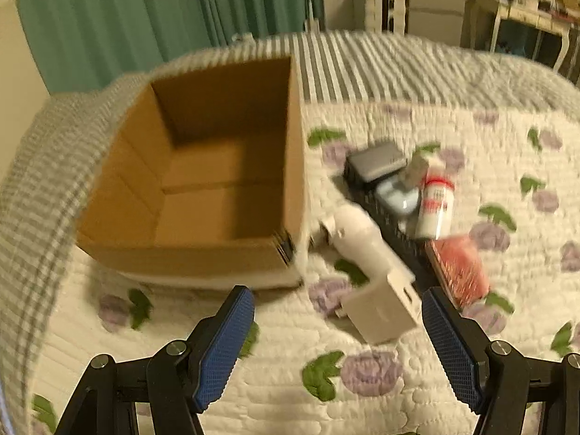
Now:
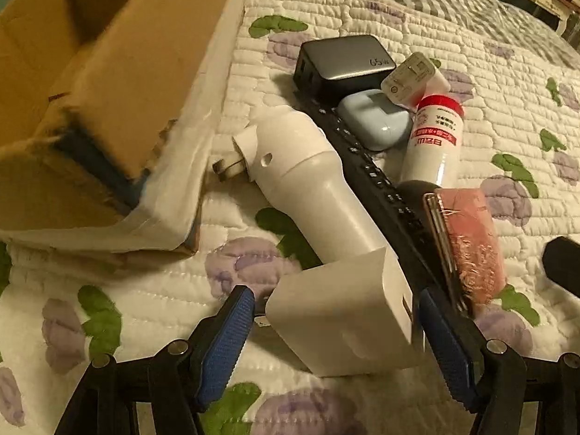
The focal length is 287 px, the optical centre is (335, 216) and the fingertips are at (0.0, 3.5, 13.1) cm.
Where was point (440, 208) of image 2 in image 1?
[433, 249]
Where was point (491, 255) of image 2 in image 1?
[473, 273]
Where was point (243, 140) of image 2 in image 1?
[328, 223]
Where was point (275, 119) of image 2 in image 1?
[340, 208]
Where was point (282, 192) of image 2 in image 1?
[350, 250]
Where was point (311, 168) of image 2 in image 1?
[364, 235]
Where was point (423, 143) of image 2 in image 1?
[426, 212]
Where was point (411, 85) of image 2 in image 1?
[417, 174]
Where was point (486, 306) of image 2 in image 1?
[472, 304]
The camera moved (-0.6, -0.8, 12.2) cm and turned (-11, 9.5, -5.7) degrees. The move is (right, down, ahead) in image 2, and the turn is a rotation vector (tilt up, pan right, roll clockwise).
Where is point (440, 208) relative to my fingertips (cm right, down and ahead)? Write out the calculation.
In image 1: (433, 249)
Lens distortion: small
With the camera's turn undone = (433, 249) rotated by (11, -9.5, 5.7) degrees = (381, 200)
Shift in x = 381 - 440 = -59 px
Pixels from centre = 381 - 335 = 46 px
Depth = (focal length * move right - pixels from centre * move ahead) / shift = (287 * (-0.6) - 46 * 12.2) / (-59) = (-172.2 - 561.2) / (-59) = -733.4 / (-59) = 12.4 cm
Right of the camera ~ 4.8 cm
Down from the camera ~ -0.4 cm
From the fingertips = (right, down, depth) - fingertips = (4.8, -0.4, 12.4) - (0.0, 3.5, 13.1) = (4.8, -3.9, -0.7) cm
Is that point where the fingertips would close? no
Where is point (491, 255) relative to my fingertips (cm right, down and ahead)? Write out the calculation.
In image 1: (473, 273)
Lens distortion: noticeable, but triangulation still works here
With the camera's turn undone = (473, 273) rotated by (11, -9.5, 5.7) degrees = (413, 225)
Shift in x = 413 - 491 = -78 px
Pixels from centre = 413 - 335 = 78 px
Depth = (focal length * move right - pixels from centre * move ahead) / shift = (287 * (-0.6) - 78 * 12.2) / (-78) = (-172.2 - 951.6) / (-78) = -1123.8 / (-78) = 14.4 cm
Right of the camera ~ 8.8 cm
Down from the camera ~ 2.2 cm
From the fingertips = (right, down, depth) - fingertips = (8.8, 2.2, 14.4) - (0.0, 3.5, 13.1) = (8.8, -1.3, 1.3) cm
Is that point where the fingertips would close? no
